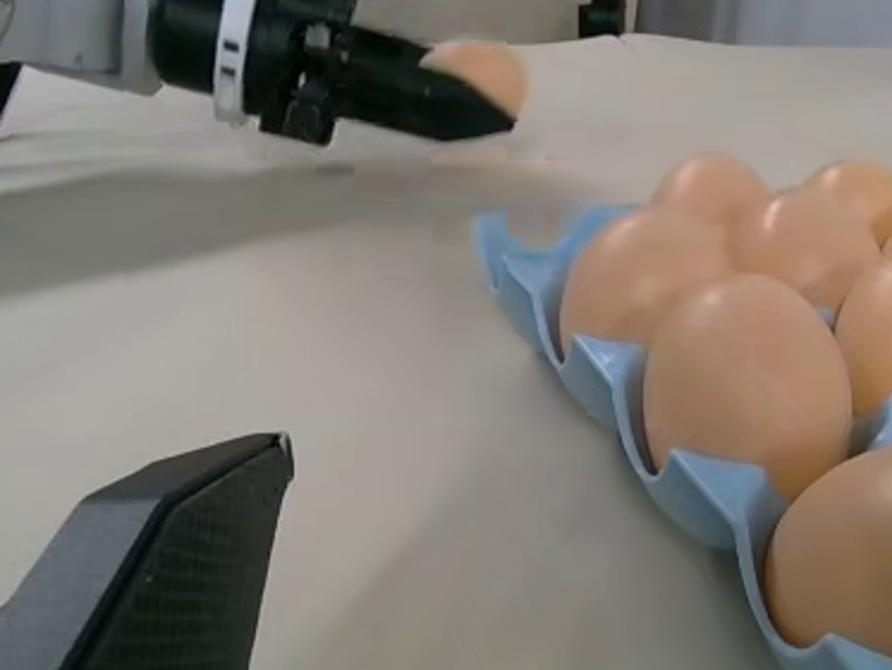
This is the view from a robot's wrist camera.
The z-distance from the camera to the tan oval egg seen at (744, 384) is 17.7 centimeters.
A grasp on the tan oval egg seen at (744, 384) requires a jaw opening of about 4.0 centimeters.
